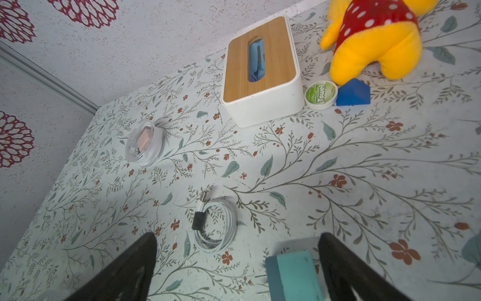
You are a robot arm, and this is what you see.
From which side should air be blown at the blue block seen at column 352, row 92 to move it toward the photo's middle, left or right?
right

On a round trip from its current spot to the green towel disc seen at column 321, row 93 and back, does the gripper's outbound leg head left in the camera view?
no

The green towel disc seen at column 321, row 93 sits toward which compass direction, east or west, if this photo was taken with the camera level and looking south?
west

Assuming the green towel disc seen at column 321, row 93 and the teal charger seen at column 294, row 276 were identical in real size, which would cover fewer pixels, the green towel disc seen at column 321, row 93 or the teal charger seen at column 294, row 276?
the green towel disc

